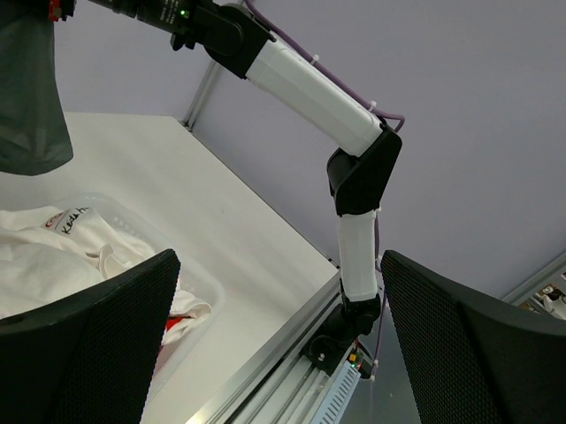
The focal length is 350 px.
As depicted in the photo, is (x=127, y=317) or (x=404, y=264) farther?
(x=404, y=264)

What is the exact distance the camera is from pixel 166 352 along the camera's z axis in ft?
1.295

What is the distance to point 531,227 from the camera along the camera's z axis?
2.502 feet

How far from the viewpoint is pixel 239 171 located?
1112mm

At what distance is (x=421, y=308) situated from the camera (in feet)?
0.351

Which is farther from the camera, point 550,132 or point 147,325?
point 550,132

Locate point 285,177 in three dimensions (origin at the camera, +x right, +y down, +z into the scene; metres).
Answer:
(0.003, -0.112, 1.039)

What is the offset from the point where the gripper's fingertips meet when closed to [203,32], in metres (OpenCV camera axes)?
(-0.084, -0.214, 0.215)

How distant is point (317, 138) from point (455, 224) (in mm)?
422

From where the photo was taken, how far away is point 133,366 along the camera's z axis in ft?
0.343

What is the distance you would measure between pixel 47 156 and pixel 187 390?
1.154ft

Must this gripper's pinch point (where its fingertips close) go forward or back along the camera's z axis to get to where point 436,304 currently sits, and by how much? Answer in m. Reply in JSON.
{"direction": "back", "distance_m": 0.052}

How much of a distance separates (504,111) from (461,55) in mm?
157

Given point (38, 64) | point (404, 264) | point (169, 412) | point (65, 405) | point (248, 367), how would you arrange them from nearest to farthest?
point (65, 405) < point (404, 264) < point (38, 64) < point (169, 412) < point (248, 367)

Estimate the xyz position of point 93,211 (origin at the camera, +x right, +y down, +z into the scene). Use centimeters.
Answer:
(-22.9, -0.4, 40.9)

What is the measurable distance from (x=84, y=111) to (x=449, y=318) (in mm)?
958

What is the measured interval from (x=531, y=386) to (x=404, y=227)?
88.1 cm

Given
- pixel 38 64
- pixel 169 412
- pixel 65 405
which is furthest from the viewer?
pixel 169 412

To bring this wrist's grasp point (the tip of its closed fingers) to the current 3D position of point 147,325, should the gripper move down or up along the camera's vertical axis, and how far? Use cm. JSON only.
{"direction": "down", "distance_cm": 1.8}

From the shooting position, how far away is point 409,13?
78.8cm

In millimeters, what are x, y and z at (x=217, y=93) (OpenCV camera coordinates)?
(-214, -388, 1092)

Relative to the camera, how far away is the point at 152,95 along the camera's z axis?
3.161 feet

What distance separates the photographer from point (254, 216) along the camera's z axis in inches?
35.42

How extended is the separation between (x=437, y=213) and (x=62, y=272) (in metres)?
0.798

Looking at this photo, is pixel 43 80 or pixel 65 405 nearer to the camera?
pixel 65 405

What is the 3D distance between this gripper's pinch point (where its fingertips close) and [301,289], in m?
0.644

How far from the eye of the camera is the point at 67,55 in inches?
28.09
